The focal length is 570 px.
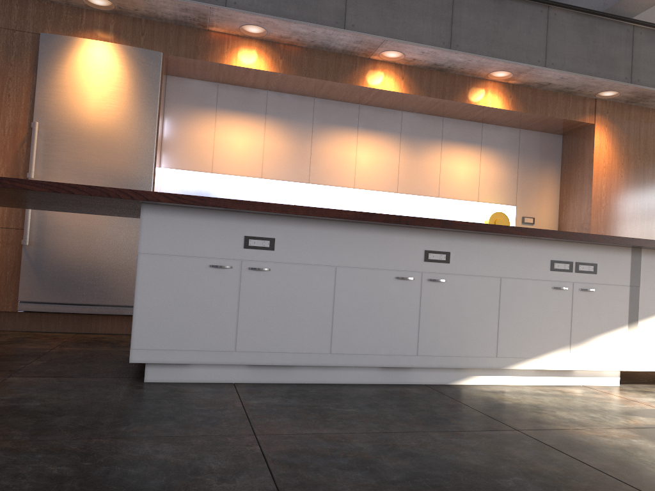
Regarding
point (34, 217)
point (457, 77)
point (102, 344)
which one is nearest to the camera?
point (102, 344)

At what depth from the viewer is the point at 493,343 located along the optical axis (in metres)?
3.40

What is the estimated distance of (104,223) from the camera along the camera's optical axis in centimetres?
470

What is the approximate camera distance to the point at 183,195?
2.80 metres

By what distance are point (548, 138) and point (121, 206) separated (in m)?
5.14

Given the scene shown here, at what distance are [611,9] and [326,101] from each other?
3.02m

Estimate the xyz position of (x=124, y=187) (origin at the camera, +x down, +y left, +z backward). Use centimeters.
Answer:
(-59, 191, -475)

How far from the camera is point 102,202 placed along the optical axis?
9.64ft

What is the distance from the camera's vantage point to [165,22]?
4.91 m

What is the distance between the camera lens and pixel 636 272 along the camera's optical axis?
3706mm

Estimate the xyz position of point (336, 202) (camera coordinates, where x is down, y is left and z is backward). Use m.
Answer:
(-0.60, 0.17, -6.14)

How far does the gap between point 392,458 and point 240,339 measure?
131 cm

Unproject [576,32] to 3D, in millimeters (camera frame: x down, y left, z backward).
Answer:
(-2204, -2189, -5531)

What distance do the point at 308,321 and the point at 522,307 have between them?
1.34 metres

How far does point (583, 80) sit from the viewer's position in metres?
5.68

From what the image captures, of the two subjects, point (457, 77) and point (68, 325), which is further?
point (457, 77)

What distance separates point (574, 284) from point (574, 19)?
3264 mm

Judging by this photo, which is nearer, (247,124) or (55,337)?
(55,337)

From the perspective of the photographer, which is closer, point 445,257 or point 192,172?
point 445,257

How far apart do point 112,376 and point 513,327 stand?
7.55ft

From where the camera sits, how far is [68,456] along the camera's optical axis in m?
1.73

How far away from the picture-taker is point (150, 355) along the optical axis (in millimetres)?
2860

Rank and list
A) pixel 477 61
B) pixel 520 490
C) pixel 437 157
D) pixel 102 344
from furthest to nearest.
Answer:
pixel 437 157 > pixel 477 61 > pixel 102 344 > pixel 520 490
